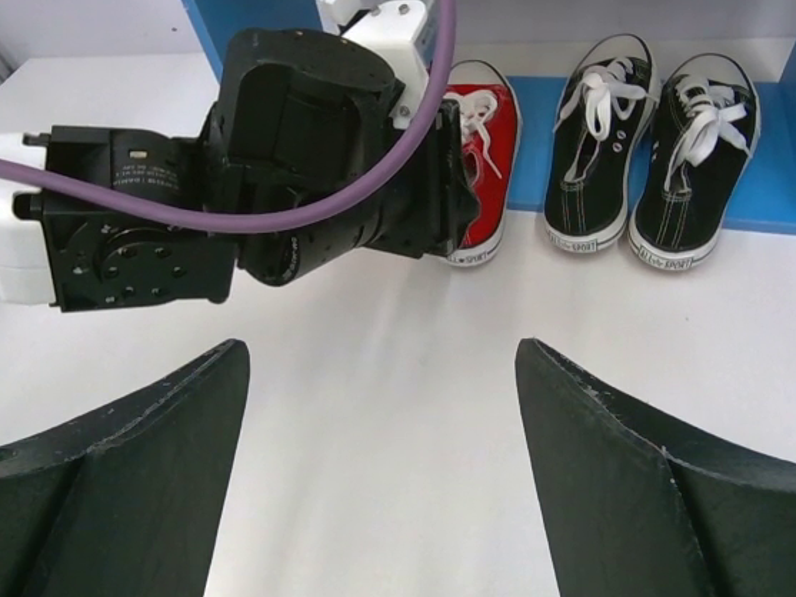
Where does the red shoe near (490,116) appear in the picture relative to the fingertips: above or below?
above

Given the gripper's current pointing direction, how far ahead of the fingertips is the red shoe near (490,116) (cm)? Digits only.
34.7

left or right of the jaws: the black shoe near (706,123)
right

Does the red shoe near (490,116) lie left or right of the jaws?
right

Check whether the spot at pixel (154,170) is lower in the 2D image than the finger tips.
no

